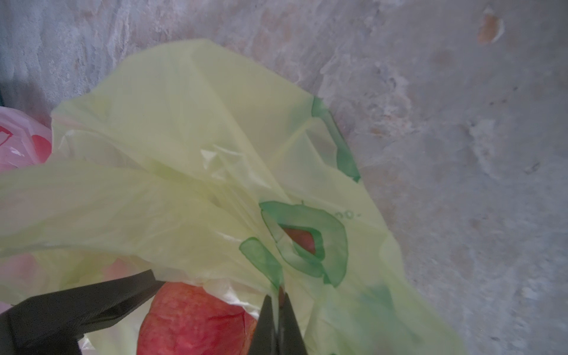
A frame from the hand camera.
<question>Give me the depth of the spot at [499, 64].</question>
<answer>8.0 centimeters.</answer>
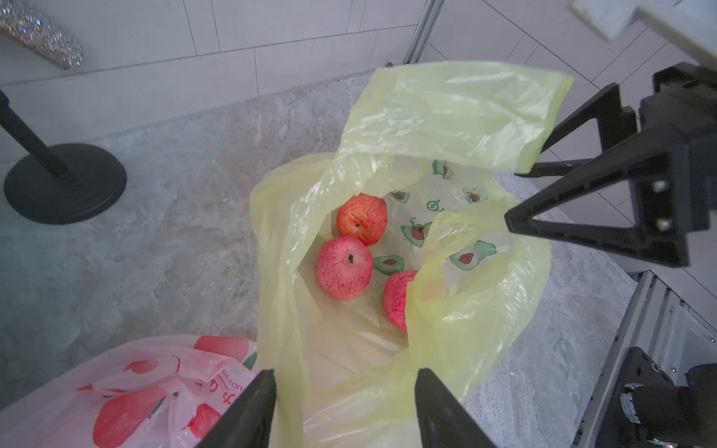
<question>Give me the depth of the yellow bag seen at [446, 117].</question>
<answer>12.5 centimeters.</answer>
